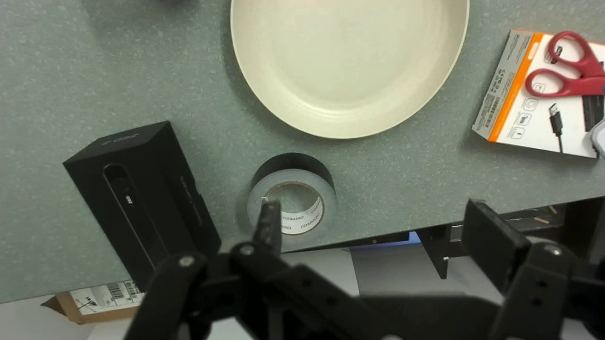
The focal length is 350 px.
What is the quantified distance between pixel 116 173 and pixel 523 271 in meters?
0.399

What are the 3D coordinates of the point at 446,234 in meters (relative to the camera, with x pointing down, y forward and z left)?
(0.107, 0.581, -0.238)

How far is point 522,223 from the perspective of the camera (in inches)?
23.64

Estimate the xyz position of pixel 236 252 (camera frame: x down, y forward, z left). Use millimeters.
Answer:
(27, 114, 22)

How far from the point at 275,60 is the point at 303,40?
3.9cm

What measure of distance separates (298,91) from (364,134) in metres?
0.096

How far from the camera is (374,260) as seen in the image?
0.950 metres

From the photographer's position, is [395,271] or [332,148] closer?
[332,148]

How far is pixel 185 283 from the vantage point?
98mm

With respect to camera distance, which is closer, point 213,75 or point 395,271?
point 213,75

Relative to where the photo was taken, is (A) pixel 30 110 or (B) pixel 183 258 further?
(A) pixel 30 110

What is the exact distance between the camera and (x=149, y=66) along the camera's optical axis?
413 millimetres

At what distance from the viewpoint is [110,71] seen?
1.360 feet

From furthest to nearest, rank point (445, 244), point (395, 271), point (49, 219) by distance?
point (395, 271) > point (445, 244) > point (49, 219)

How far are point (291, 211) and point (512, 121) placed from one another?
0.306 m

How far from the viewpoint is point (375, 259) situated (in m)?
0.956

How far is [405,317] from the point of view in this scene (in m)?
0.088

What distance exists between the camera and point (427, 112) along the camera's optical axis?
447 mm

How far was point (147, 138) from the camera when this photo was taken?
388mm

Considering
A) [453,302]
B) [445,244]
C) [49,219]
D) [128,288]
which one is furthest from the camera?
[128,288]

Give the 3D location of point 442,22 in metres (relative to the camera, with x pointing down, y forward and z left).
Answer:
(-0.166, 0.386, -0.154)

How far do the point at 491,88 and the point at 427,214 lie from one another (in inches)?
7.66

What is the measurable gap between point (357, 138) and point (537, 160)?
0.838ft
